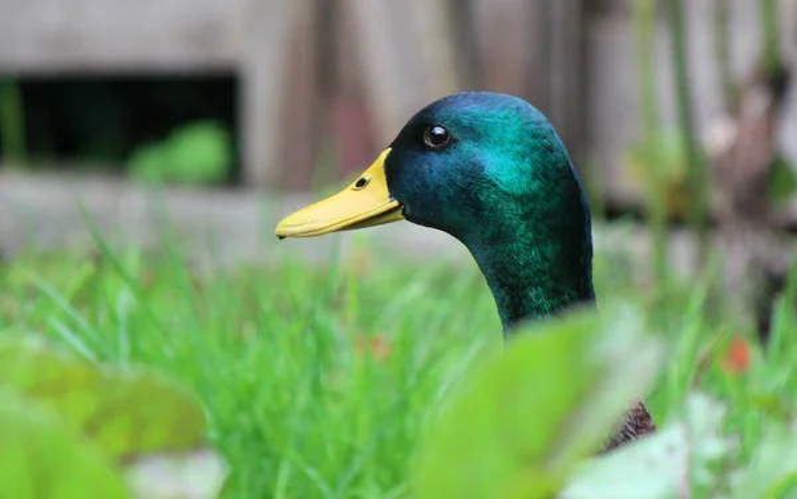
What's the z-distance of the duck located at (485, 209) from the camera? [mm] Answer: 810 mm
